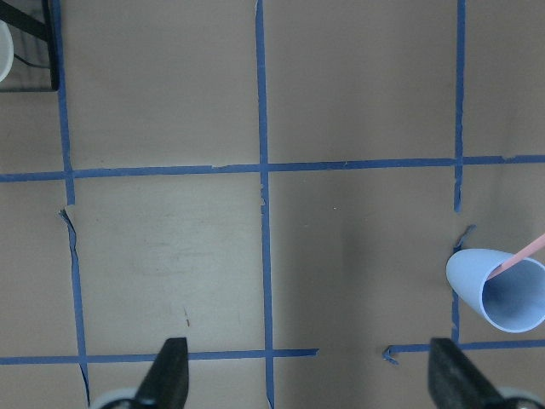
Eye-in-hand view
Q1. Please say if the cup @ (498, 290) is on the left or right of the tool.
(A) left
(B) right
A1. (B) right

Q2. Would a 50 centimetres advance of the TCP along its approach vector fall short of the cup @ (498, 290)?
(A) Yes
(B) No
A2. (B) No

